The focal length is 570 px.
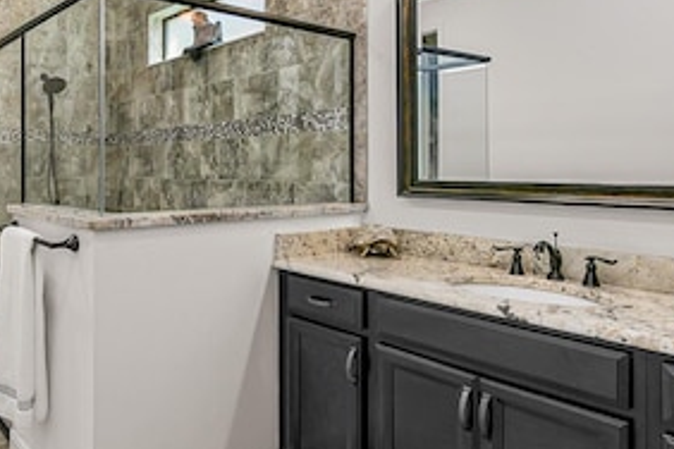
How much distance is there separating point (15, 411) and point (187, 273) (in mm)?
776

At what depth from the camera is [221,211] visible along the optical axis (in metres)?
2.00

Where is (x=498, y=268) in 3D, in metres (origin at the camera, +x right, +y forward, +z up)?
(0.53, 2.36, -0.15)

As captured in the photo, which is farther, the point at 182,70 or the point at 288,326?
the point at 182,70

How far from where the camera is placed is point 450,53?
2416 millimetres

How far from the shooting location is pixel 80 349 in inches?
67.5

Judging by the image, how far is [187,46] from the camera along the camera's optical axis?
2.95 metres

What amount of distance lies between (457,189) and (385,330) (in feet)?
2.32

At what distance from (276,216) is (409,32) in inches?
37.8

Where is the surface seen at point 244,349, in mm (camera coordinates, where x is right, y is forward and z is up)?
(-366, 2157, -462)

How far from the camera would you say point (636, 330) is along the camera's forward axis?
1.58m

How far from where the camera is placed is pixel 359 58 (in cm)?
267

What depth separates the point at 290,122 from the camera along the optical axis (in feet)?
8.99

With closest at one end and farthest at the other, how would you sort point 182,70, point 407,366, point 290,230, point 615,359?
point 615,359
point 407,366
point 290,230
point 182,70

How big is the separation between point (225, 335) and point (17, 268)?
79cm

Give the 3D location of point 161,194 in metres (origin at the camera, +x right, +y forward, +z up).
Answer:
(-0.82, 2.52, 0.13)

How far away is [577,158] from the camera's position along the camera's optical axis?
7.16ft

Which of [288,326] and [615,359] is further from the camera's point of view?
[288,326]

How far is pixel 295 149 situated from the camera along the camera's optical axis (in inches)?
107

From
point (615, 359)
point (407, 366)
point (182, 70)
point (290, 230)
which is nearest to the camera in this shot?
point (615, 359)

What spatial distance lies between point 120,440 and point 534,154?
1715 millimetres

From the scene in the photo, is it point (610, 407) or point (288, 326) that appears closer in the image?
point (610, 407)

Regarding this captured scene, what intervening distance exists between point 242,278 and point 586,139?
4.03 ft
